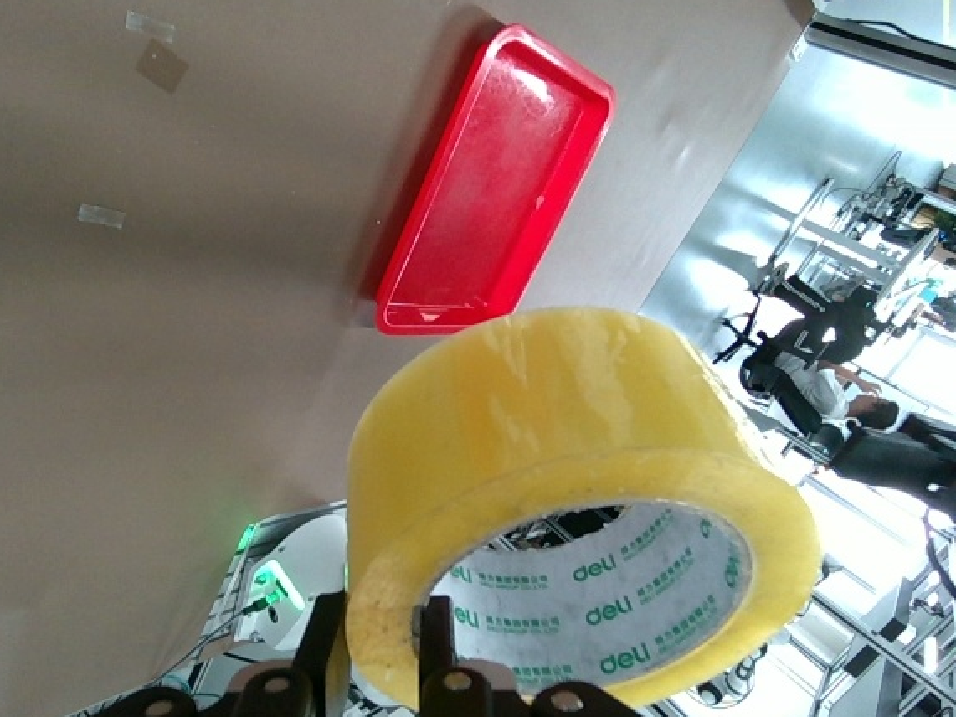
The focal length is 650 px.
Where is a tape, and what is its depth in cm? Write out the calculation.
Location: (538, 416)
Edge pixels: (349, 508), (806, 505)
Size in the image = √((806 - 349)² + (508 - 505)²) = 457 px
True size ≈ 9.6 cm
Distance = focal length × true size / size in the image = 650 × 9.6 / 457 = 13.7 cm
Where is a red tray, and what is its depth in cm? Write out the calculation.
Location: (529, 119)
Edge pixels: (433, 332), (559, 53)
Size in the image = √((559 - 433)² + (332 - 53)²) = 306 px
True size ≈ 34.5 cm
Distance = focal length × true size / size in the image = 650 × 34.5 / 306 = 73.3 cm
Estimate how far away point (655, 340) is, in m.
0.146
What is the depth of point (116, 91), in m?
0.429
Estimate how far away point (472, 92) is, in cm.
62.9
